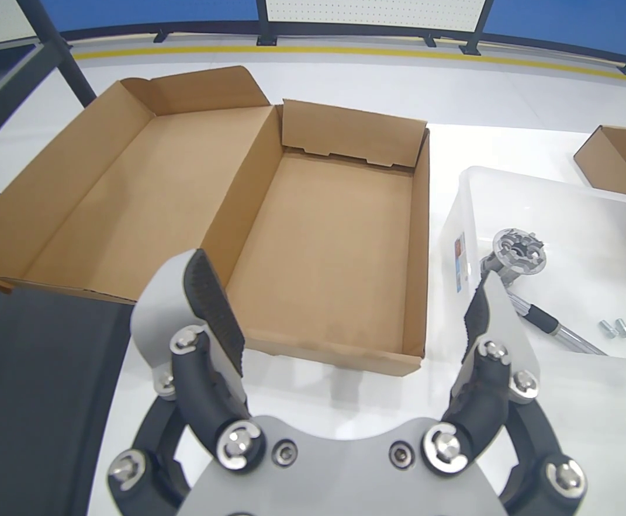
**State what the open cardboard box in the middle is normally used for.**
Holding, storing or shipping items

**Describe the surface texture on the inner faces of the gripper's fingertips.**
The inner faces are dark and covered in a fine, bumpy texture.

**How far away does the toothed hub at (518, 249) sit from the point where this was shot, in inches? A rough figure will do. Answer in JSON.**
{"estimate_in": 11}

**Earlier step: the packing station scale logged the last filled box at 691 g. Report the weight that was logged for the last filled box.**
691 g

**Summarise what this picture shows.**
A two-fingered gripper hovers above a white table with open, empty cardboard boxes and a translucent plastic bin holding metal parts.

